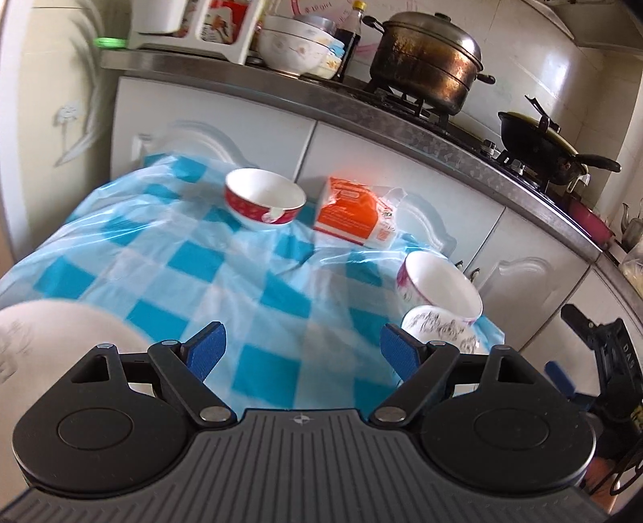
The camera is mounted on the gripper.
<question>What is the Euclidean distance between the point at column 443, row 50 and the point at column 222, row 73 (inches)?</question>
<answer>Roughly 16.5 in.</answer>
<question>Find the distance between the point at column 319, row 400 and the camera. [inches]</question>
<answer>Approximately 8.3 in.</answer>
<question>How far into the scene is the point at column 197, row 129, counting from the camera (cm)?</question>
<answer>It's about 43.5 cm away.</answer>
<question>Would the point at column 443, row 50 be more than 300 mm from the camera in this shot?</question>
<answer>Yep.</answer>
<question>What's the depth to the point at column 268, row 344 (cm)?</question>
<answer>Somewhere near 24.0 cm.</answer>
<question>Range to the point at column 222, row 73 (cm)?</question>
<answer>I'd say 36.8 cm.</answer>
